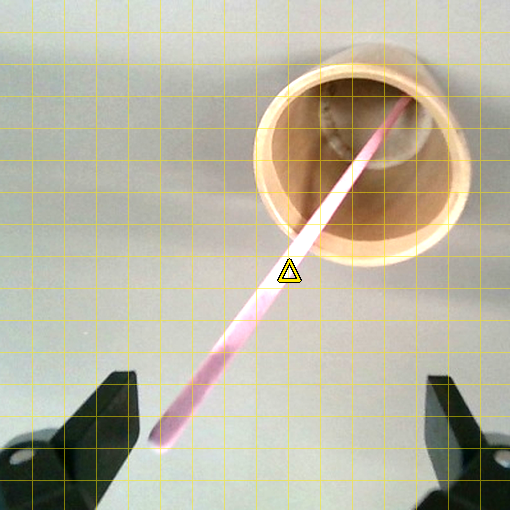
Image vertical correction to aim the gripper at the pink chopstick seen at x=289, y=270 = up
